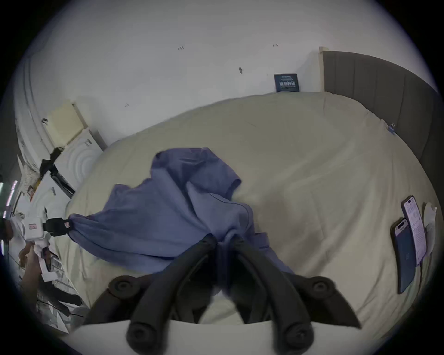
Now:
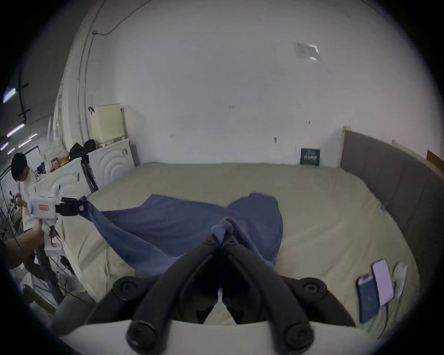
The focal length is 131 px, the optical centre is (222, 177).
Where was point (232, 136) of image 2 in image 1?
[189, 79]
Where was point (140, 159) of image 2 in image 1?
[105, 142]
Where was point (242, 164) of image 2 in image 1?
[207, 106]
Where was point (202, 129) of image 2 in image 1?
[154, 83]
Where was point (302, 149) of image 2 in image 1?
[276, 75]
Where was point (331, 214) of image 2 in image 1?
[330, 134]
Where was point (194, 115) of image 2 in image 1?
[142, 73]
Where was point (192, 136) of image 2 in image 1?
[146, 95]
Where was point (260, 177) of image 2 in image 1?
[228, 111]
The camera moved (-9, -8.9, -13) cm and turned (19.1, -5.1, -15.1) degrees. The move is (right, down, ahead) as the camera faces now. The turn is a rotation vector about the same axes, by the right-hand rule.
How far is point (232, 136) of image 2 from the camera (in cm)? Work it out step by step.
In image 1: (189, 79)
Lens distortion: too large to triangulate
Depth by eye ≈ 106.6 cm
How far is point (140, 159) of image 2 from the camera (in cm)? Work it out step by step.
In image 1: (105, 142)
Lens distortion: too large to triangulate
Depth by eye ≈ 150.5 cm
